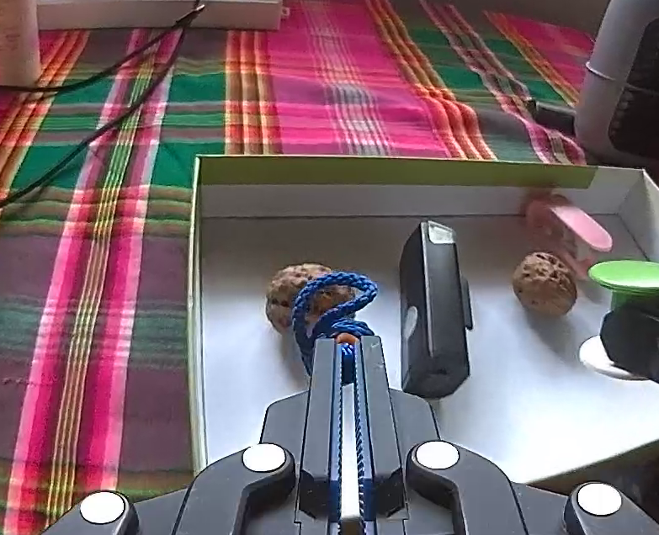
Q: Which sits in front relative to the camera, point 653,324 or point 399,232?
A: Point 653,324, I think.
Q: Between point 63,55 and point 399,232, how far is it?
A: Around 0.28 meters, point to point.
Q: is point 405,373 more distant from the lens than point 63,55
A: No
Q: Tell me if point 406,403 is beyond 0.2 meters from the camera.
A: No
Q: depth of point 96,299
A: Roughly 0.19 meters.
